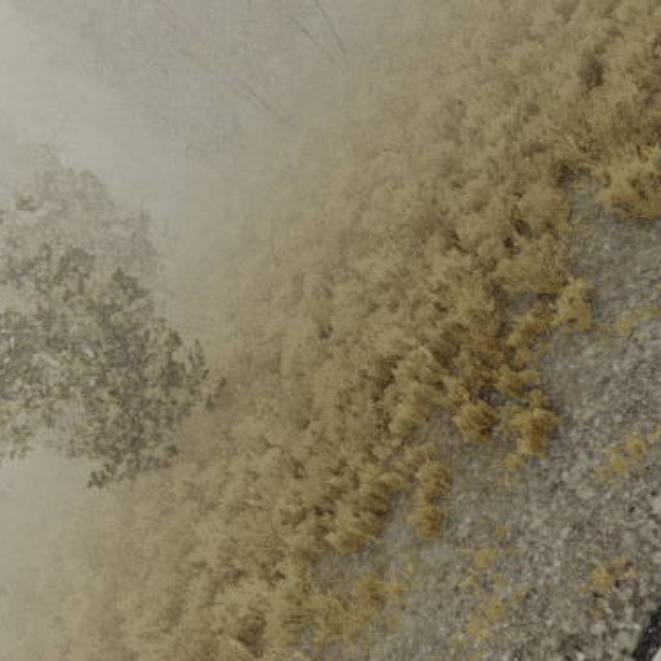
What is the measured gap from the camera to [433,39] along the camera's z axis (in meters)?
12.9

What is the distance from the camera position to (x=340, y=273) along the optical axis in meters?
10.3

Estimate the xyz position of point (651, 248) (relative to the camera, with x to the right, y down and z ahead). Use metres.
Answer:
(2.93, -0.74, 4.98)

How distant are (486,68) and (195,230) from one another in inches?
713

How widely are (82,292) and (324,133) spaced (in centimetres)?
968

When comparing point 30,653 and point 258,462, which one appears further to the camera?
point 30,653

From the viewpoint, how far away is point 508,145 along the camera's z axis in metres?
7.95

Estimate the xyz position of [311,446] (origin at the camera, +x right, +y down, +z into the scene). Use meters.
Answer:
(-0.23, 1.61, 7.72)

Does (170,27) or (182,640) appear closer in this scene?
(182,640)

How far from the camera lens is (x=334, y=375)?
747cm

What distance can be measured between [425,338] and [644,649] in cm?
424

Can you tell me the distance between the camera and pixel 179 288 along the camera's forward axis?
19.1m

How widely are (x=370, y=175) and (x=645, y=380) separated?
314 inches

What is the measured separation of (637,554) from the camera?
3456 mm

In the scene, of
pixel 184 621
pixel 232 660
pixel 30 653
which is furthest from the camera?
pixel 30 653

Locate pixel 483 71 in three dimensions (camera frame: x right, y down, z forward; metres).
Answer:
(2.67, -4.42, 9.98)

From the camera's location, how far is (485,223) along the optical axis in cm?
739

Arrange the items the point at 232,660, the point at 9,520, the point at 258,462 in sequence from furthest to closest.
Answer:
the point at 9,520 > the point at 258,462 > the point at 232,660

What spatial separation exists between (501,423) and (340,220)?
259 inches

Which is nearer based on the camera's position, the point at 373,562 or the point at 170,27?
the point at 373,562

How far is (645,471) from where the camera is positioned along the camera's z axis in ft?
12.3

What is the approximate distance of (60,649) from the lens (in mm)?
10167

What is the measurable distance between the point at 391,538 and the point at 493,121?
5.96 meters
